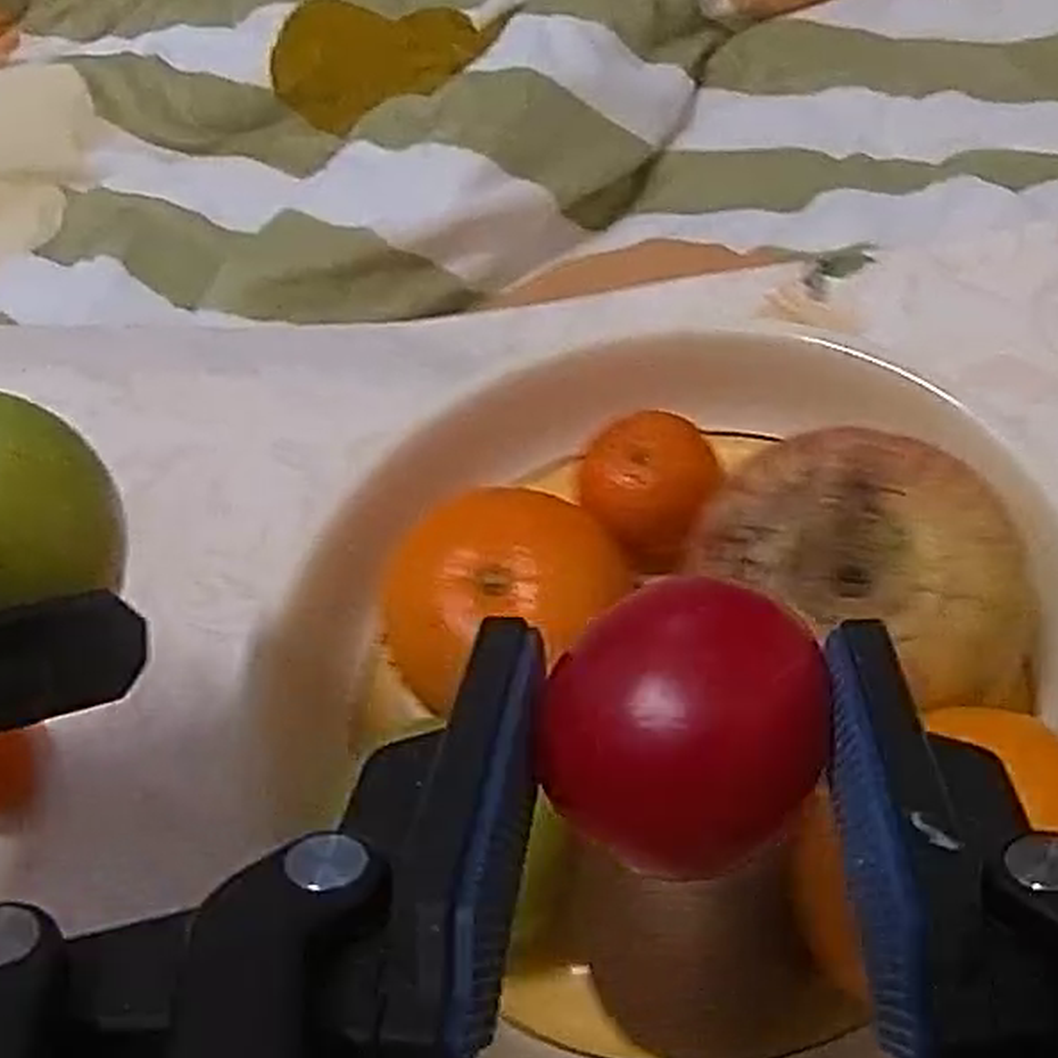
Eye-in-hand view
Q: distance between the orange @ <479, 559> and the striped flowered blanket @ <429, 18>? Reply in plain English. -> The direct distance between the orange @ <479, 559> and the striped flowered blanket @ <429, 18> works out to 23.6 inches.
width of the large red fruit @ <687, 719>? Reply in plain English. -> Edge to edge, the large red fruit @ <687, 719> spans 1.1 inches.
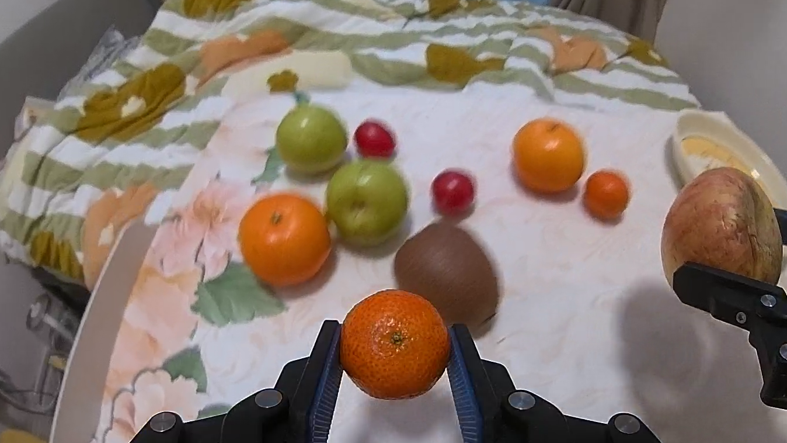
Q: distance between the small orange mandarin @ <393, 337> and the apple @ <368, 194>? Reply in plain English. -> The direct distance between the small orange mandarin @ <393, 337> and the apple @ <368, 194> works out to 4.8 inches.
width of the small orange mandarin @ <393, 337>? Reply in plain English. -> Edge to edge, the small orange mandarin @ <393, 337> spans 1.3 inches.
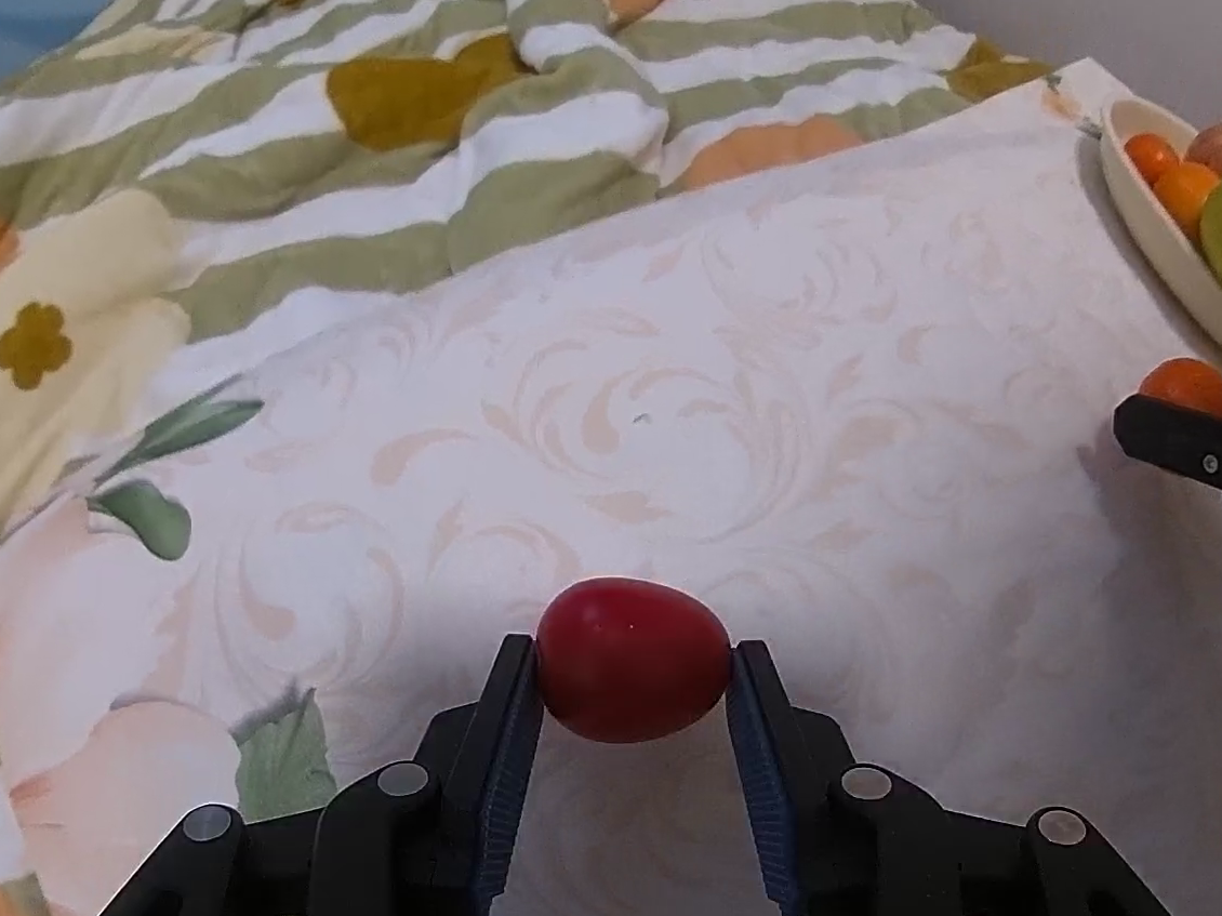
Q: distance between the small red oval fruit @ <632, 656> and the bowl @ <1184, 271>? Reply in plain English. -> The direct distance between the small red oval fruit @ <632, 656> and the bowl @ <1184, 271> works out to 11.2 inches.
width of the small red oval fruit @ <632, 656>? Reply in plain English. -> Edge to edge, the small red oval fruit @ <632, 656> spans 1.3 inches.
